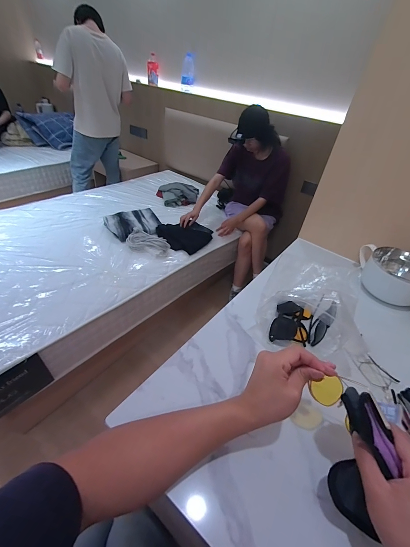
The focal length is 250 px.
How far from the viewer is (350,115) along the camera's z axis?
665mm

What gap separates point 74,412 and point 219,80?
2.579 m

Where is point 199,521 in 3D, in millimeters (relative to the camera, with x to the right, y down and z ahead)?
(-7, 310, 315)

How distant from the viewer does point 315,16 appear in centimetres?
165.8

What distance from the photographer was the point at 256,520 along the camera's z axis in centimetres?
32.0

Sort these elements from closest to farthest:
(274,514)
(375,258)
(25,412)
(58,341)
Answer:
(274,514) → (375,258) → (58,341) → (25,412)

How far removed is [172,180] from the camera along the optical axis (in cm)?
245.3

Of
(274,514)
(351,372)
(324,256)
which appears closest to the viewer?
(274,514)

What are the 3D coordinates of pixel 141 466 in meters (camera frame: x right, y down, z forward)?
(-0.076, 0.232, 0.301)

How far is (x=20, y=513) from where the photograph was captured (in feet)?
0.816

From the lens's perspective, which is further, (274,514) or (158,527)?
(158,527)

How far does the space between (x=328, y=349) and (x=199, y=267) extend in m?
1.135

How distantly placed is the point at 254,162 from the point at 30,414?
1828 mm

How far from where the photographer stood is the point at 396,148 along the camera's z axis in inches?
26.23

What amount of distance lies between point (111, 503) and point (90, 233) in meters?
1.478

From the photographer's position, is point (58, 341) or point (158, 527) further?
point (58, 341)

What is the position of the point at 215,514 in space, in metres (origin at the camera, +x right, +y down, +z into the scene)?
(0.013, 0.308, 0.321)

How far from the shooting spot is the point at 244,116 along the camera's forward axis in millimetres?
1410

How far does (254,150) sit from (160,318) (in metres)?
1.217

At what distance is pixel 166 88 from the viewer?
7.794ft

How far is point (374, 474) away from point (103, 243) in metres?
1.465

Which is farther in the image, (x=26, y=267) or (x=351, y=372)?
(x=26, y=267)

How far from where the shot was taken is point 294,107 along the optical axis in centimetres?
208.9
